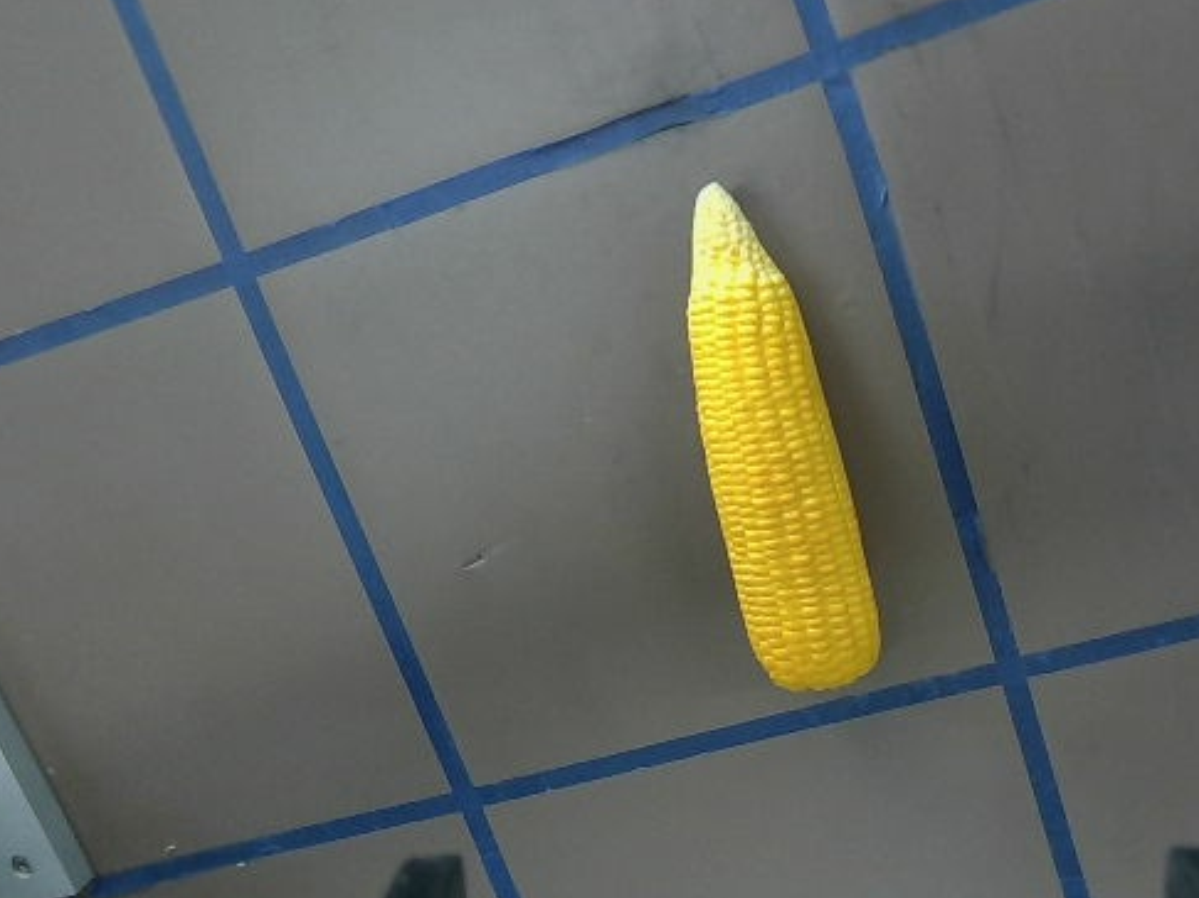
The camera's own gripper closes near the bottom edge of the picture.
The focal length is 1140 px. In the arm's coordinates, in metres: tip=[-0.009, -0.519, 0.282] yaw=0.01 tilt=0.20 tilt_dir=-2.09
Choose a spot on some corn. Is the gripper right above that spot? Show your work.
Corn: at (778, 482)
Going straight down, the gripper lands at: (826, 435)
Gap right in the image ≈ -0.016 m
Gap up in the image ≈ -0.014 m
Image right, in the arm's axes = (cos(yaw), sin(yaw)) = (cos(0.01), sin(0.01)) = (1.000, 0.010)
Image up, in the arm's axes = (-sin(yaw), cos(yaw)) = (-0.010, 1.000)
Move = gap right * image right + gap up * image up = -0.016 * (1.000, 0.010) + (-0.014) * (-0.010, 1.000) = (-0.016, -0.014) m
Target = tip + move = (-0.009, -0.519) + (-0.016, -0.014) = (-0.025, -0.533) m
Distance to move = sqrt((-0.016)^2 + (-0.014)^2) = 0.021 m
Lined up (within 0.02 m)? 0.021 >= 0.02, so no
